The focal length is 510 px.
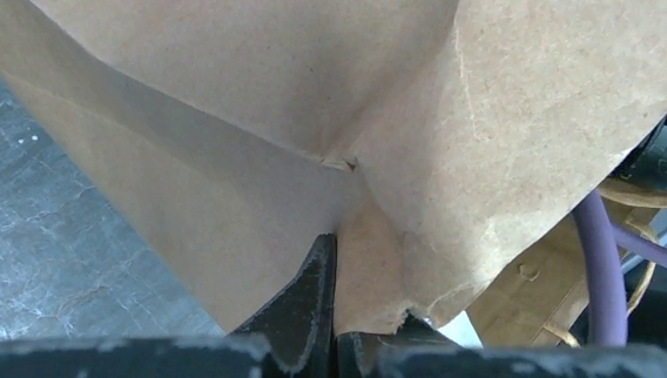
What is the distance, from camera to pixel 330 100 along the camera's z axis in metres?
0.110

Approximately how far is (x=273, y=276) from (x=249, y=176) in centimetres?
3.4

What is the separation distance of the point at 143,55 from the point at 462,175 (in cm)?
9.9

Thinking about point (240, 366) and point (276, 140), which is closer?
point (240, 366)

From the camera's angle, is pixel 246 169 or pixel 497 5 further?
pixel 246 169

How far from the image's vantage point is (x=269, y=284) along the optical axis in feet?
0.499

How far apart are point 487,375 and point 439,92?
6.4 cm

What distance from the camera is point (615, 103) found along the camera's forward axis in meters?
0.093

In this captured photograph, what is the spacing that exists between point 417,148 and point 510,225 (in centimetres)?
2.1

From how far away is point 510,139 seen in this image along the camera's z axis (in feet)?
0.291

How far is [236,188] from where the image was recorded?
0.459 feet

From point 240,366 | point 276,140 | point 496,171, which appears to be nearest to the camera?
point 240,366

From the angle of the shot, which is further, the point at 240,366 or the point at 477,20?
the point at 477,20

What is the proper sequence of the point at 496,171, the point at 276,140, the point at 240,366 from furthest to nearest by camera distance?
the point at 276,140 → the point at 496,171 → the point at 240,366

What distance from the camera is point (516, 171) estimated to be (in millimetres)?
88

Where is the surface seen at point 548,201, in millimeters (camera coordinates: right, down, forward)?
(38, 2, 88)

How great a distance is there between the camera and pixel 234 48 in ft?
0.420

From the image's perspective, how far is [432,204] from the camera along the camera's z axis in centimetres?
8.5

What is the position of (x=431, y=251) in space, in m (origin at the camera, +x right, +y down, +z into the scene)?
(0.017, 0.011, 0.086)

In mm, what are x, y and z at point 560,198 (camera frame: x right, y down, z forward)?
(40, 2, 88)

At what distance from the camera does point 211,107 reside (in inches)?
4.97

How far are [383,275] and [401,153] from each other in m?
0.024
